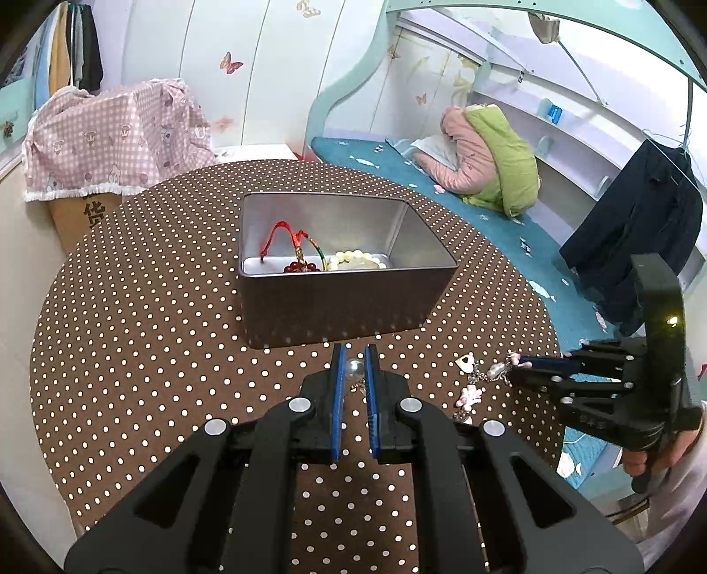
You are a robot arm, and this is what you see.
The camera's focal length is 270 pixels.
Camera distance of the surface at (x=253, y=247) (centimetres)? Roughly 22.5 centimeters.
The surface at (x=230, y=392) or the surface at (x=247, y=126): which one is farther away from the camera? The surface at (x=247, y=126).
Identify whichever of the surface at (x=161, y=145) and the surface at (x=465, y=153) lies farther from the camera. The surface at (x=465, y=153).
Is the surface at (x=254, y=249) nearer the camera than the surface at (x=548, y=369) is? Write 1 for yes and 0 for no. 0
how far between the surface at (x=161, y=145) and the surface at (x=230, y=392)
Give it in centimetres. Roughly 112.4 centimeters.
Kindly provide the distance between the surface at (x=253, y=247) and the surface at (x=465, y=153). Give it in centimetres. Roughly 132.8 centimeters.
